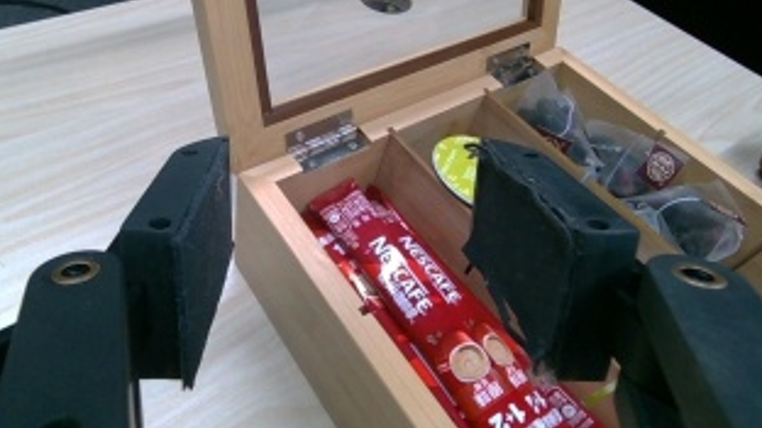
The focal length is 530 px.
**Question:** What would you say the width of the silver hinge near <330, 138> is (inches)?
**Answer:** 0.7in

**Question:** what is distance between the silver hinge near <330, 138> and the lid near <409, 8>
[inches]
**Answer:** 3.1in

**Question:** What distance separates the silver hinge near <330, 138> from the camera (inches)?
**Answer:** 10.0in

